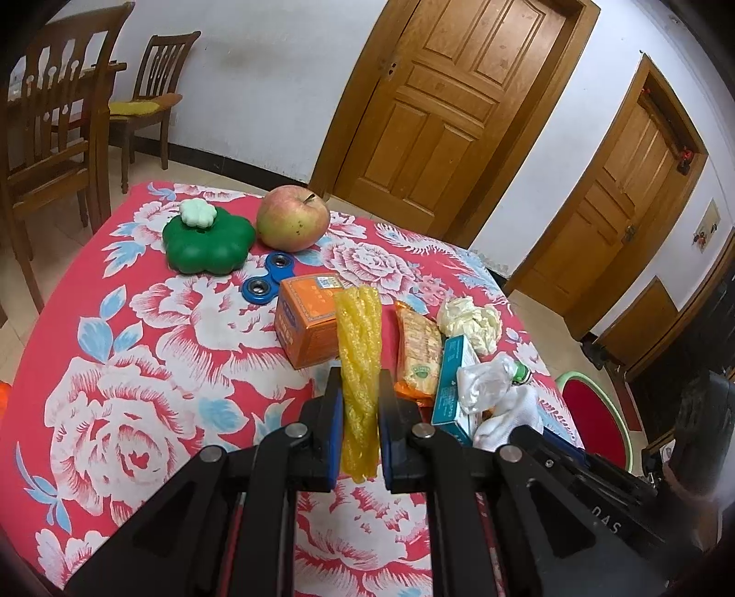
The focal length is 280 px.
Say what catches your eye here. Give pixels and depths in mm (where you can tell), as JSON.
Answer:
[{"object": "orange box", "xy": [308, 322], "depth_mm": 168}, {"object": "green flower-shaped container", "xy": [206, 244], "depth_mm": 216}, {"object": "apple", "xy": [292, 218], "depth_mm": 246}, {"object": "blue fidget spinner", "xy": [266, 278], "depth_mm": 240}, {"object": "teal carton", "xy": [452, 391], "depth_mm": 188}, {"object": "yellow foam fruit net", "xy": [359, 368]}]

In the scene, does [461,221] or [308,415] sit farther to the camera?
[461,221]

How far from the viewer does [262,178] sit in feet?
4.850

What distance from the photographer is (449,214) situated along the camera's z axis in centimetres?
165.9

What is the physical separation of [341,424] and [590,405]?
0.565 meters

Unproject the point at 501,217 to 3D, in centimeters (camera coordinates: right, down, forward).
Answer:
(76.9, -47.9, 138.8)

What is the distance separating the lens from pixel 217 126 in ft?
4.159

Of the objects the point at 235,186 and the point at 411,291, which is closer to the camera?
the point at 411,291

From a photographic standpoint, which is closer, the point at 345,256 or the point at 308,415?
the point at 308,415

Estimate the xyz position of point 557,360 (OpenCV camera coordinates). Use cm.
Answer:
(123.8, 36.0, 147.1)

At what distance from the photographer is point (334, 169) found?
1.553 m

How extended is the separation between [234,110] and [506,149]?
5.018ft

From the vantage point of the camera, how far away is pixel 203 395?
0.509 feet

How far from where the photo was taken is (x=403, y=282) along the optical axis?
328 mm

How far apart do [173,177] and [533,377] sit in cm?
190.0

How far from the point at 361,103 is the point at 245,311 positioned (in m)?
1.547

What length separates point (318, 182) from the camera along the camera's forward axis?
1483 millimetres

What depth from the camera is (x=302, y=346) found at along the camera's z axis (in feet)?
0.587
